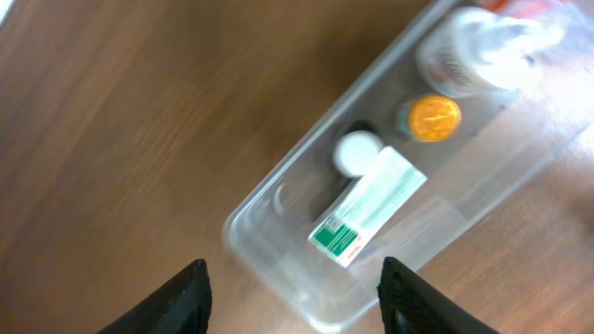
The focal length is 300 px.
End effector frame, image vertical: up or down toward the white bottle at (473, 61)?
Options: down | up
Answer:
up
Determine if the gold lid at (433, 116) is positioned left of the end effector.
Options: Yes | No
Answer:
No
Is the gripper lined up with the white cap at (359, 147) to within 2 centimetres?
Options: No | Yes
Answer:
No
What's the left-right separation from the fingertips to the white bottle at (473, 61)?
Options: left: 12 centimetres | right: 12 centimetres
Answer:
right: 12 centimetres
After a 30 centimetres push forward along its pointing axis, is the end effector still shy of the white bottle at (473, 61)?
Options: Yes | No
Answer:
No
